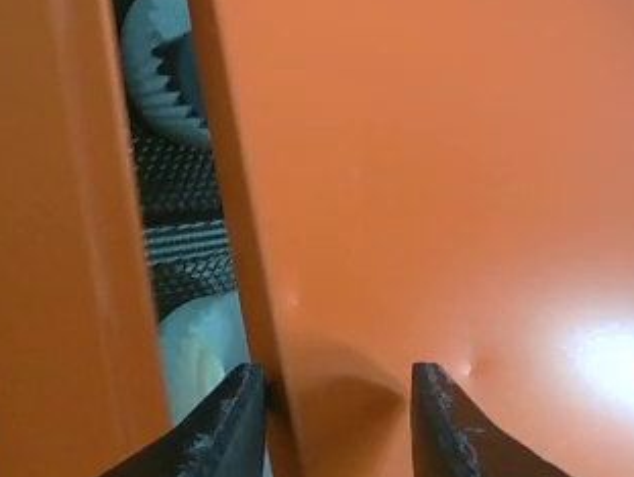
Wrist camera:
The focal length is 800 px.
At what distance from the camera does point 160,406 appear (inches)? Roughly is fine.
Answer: Approximately 6 inches.
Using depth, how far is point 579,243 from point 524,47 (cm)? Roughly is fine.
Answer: Roughly 5 centimeters in a straight line.
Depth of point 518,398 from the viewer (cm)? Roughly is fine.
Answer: It's 16 centimeters away.
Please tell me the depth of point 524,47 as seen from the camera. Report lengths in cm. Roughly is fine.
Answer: I'd say 18 centimeters.
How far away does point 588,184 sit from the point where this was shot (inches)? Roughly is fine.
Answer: About 7 inches from the camera.
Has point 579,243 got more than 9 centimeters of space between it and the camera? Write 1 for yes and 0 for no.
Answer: 1
